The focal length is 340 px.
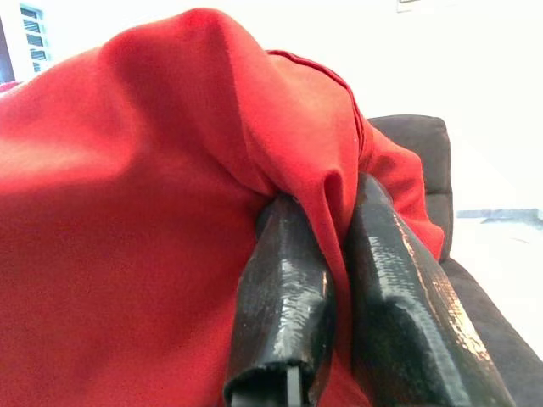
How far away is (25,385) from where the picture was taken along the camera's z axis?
105mm

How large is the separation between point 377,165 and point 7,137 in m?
0.110

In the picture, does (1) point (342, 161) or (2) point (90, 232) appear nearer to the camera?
(1) point (342, 161)

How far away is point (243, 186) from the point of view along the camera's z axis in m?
0.086

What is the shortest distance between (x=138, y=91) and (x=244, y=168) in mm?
33

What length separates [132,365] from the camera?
9.9 cm

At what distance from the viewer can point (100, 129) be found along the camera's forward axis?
3.49 inches

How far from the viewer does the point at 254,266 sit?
6.1 cm

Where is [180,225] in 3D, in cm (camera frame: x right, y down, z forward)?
(-2.4, 0.8, 9.2)

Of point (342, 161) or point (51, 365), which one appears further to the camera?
point (51, 365)

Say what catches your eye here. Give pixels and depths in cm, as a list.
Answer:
- pillow (128, 213): 8.9 cm

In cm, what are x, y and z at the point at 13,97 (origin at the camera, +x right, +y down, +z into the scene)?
(-7.7, -3.0, 10.2)

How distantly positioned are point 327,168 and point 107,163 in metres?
0.056

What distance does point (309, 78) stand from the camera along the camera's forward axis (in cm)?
8.9

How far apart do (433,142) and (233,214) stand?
0.886m

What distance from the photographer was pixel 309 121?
0.239ft

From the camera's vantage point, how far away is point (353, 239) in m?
0.064
